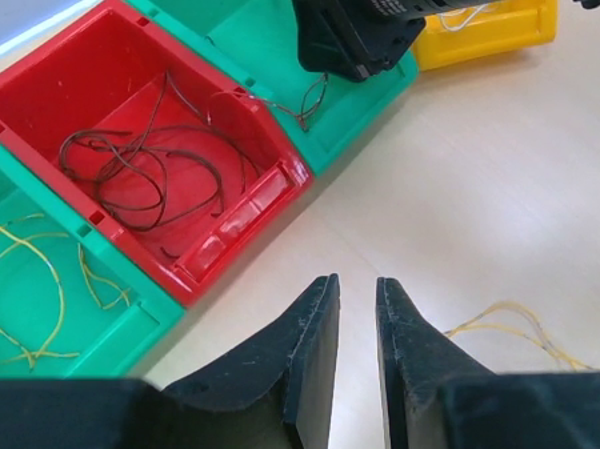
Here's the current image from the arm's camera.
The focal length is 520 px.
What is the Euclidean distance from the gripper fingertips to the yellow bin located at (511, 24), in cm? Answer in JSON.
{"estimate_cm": 31.9}
